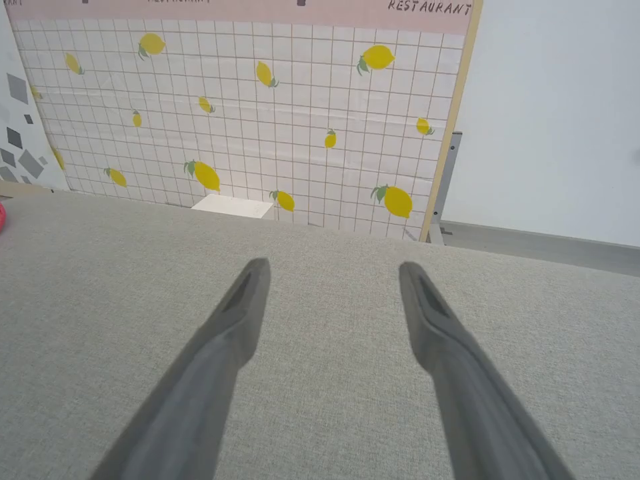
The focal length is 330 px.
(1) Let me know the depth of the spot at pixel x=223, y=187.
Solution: 103.6 centimetres
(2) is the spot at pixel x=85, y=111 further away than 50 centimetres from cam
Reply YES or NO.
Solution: YES
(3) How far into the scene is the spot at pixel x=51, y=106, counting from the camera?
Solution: 102.2 centimetres
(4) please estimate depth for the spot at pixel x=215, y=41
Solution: 82.1 centimetres
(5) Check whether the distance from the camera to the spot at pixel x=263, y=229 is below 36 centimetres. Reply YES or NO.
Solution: NO
